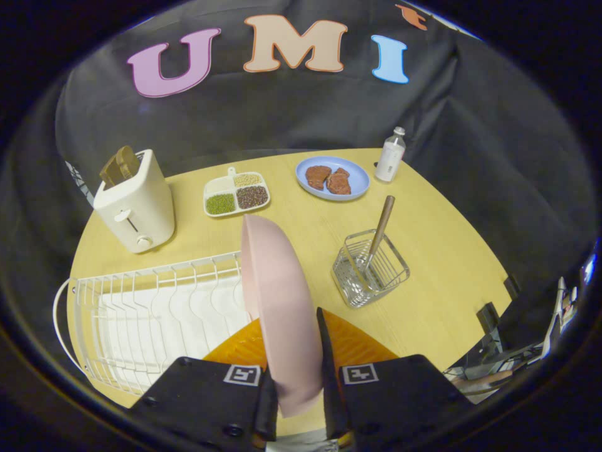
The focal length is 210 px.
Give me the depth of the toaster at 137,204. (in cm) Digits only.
26.5
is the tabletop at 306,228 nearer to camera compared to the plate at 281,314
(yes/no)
No.
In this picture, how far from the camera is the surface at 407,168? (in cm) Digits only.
73.1
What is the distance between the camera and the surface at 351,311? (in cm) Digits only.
31.1
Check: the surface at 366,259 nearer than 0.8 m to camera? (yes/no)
Yes.
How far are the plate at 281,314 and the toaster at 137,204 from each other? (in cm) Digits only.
33.7
